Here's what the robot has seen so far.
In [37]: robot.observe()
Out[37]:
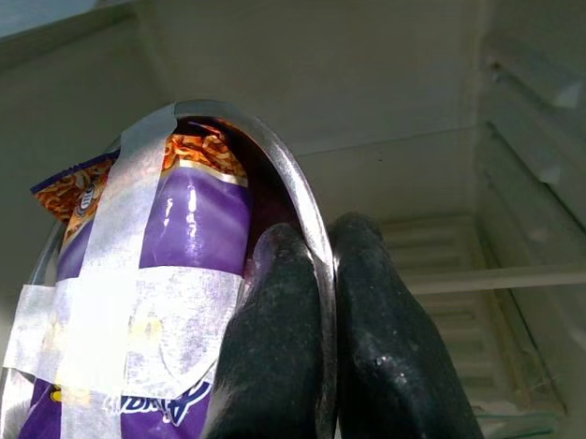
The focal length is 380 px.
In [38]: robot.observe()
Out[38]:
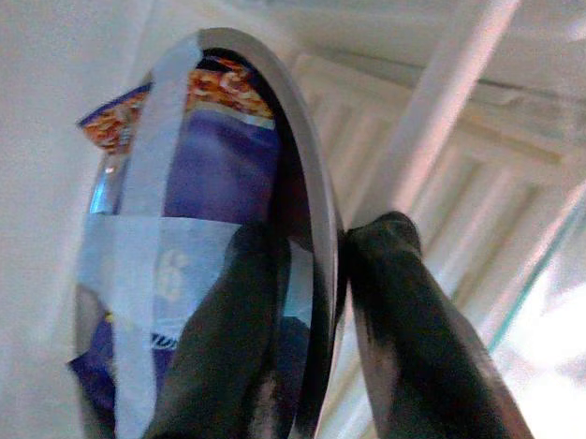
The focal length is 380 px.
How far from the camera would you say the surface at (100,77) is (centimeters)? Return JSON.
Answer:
{"estimate_cm": 25.2}
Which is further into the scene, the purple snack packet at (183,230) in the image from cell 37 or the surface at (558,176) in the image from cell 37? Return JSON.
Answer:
{"estimate": "surface at (558,176) in the image from cell 37"}
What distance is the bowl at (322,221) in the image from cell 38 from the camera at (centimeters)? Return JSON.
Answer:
{"estimate_cm": 8.1}
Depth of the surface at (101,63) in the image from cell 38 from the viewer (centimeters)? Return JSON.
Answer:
{"estimate_cm": 24.8}
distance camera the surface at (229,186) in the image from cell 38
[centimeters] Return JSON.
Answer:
{"estimate_cm": 10.8}
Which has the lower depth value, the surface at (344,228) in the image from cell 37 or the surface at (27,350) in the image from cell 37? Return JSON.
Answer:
{"estimate": "surface at (344,228) in the image from cell 37"}
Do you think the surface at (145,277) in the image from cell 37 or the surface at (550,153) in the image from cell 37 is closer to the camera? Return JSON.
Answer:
{"estimate": "surface at (145,277) in the image from cell 37"}
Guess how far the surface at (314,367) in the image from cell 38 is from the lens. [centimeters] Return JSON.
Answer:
{"estimate_cm": 7.9}
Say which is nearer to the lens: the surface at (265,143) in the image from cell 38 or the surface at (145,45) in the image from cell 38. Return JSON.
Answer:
{"estimate": "surface at (265,143) in the image from cell 38"}
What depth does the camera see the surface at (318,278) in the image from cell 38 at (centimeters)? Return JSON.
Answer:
{"estimate_cm": 8.0}
